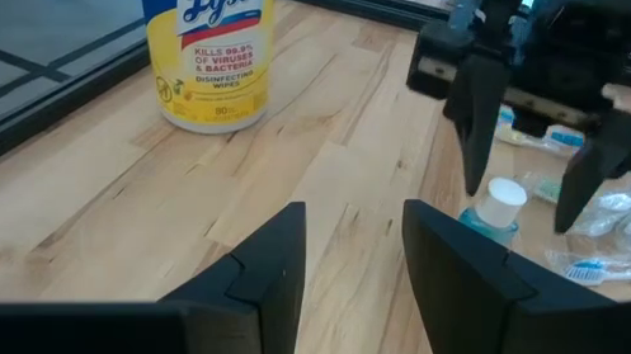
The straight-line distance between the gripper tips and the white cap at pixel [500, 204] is 0.150 m.
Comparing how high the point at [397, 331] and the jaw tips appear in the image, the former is lower.
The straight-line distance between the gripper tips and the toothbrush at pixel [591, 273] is 0.273 m.
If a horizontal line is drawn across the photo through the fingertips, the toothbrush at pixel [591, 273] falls below it.
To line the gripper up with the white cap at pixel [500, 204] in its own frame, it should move 0.090 m right and 0.054 m down.
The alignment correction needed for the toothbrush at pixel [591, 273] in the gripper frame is 0.185 m right and 0.134 m down.
